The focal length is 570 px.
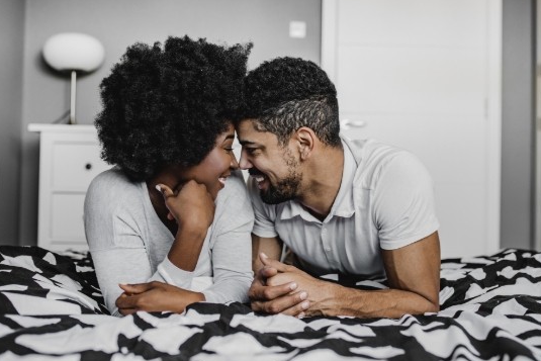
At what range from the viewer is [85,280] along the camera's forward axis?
1410 mm

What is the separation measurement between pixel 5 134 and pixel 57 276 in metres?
1.98

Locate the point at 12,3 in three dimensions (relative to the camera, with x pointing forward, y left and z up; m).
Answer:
(3.03, 1.38, 0.94)

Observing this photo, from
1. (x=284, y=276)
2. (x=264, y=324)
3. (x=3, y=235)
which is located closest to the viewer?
(x=264, y=324)

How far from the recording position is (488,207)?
3.16 meters

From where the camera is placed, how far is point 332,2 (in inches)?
127

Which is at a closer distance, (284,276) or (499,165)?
(284,276)

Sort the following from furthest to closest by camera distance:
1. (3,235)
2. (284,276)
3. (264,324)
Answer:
1. (3,235)
2. (284,276)
3. (264,324)

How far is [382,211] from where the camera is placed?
1311mm

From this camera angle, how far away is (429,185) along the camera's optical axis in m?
1.34

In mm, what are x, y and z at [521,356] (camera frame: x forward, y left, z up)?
(683, -301, -211)

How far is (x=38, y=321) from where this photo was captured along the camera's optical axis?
0.86 metres

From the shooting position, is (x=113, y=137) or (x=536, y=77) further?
(x=536, y=77)

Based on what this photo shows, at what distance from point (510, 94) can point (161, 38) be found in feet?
7.00

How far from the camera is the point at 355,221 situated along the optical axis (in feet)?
4.58

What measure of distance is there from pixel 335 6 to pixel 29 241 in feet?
7.15

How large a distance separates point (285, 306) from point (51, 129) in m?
1.94

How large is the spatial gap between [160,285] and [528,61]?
312 centimetres

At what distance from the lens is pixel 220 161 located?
1.33m

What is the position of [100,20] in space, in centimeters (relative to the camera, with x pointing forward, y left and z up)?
(330, 99, 93)

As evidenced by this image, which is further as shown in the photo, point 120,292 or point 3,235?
point 3,235

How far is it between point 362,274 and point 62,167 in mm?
1706

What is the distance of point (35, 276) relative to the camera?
1113 mm
